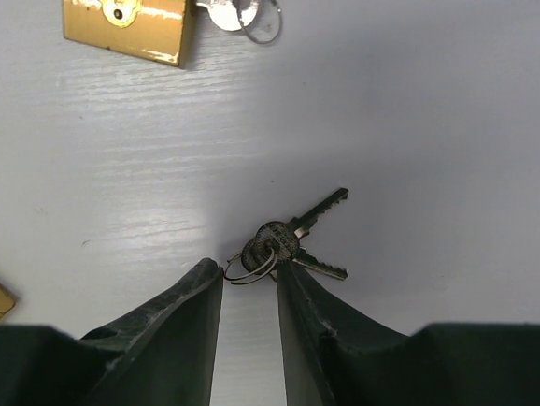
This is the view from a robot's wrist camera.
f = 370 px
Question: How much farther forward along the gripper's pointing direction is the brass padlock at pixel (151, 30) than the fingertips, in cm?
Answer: 4.1

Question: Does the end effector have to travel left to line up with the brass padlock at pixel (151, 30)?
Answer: yes

